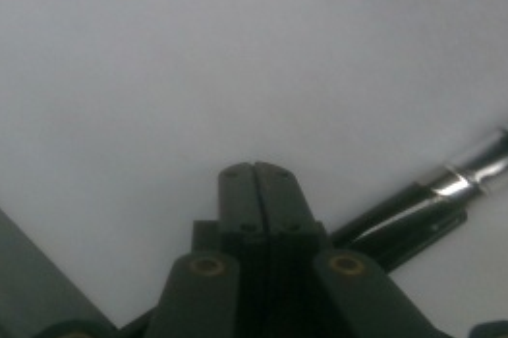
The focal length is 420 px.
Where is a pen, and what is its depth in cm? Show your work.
Pixel: (414, 219)
Edge pixels: (475, 144), (501, 185)
Apparent span = √((501 − 475)² + (185 − 144)²) = 49 px
Real span ≈ 1.2 cm
Distance from the camera = focal length × real span ÷ apparent span = 420 × 1.2 ÷ 49 = 10.3 cm
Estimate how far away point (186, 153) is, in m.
0.116
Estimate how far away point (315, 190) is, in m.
0.113
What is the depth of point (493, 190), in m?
0.108
